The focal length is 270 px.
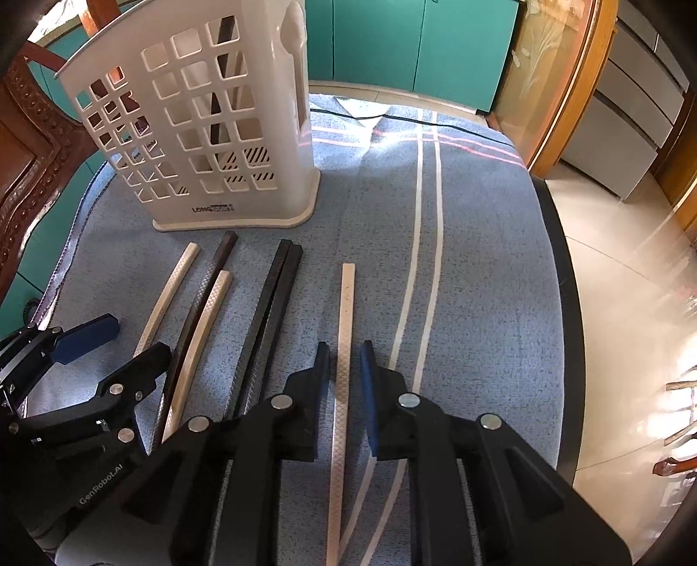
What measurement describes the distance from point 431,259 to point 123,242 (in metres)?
0.24

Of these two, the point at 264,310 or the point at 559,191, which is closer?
the point at 264,310

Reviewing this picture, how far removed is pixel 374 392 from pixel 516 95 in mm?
1331

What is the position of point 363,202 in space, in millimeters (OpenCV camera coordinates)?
(13, -54, 172)

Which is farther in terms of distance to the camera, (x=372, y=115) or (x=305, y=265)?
(x=372, y=115)

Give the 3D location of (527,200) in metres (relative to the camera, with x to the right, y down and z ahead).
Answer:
(0.138, -0.063, 0.161)

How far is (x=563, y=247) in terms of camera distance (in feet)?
2.41

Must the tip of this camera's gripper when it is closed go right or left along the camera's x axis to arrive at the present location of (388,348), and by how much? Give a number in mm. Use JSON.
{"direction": "right", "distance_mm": 21}

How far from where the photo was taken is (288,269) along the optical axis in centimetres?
15.0

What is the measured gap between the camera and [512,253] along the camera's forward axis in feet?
0.47

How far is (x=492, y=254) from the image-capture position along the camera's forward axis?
143 mm

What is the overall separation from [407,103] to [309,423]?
146.6 cm

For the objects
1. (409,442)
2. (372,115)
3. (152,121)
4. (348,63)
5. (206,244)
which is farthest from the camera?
(348,63)

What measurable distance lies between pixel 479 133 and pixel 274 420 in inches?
10.74

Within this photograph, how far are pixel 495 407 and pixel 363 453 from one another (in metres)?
0.07

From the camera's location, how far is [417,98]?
1.16 m

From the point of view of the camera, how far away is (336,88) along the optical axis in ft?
3.89

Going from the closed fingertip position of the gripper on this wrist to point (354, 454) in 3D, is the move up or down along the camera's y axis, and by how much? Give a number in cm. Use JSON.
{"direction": "down", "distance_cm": 4.3}

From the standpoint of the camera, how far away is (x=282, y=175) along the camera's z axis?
13.7 cm

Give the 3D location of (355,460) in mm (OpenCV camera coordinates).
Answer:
(5, 81, 104)

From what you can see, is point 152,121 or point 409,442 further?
point 152,121

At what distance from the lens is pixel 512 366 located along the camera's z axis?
0.11 m

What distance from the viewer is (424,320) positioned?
0.14m

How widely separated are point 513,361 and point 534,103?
1077 mm

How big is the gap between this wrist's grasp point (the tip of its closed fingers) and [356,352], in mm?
6

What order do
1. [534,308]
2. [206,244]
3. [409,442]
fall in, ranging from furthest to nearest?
[206,244]
[534,308]
[409,442]

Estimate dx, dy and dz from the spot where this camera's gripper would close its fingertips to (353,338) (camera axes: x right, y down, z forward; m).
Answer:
(0.003, -0.009, 0.005)
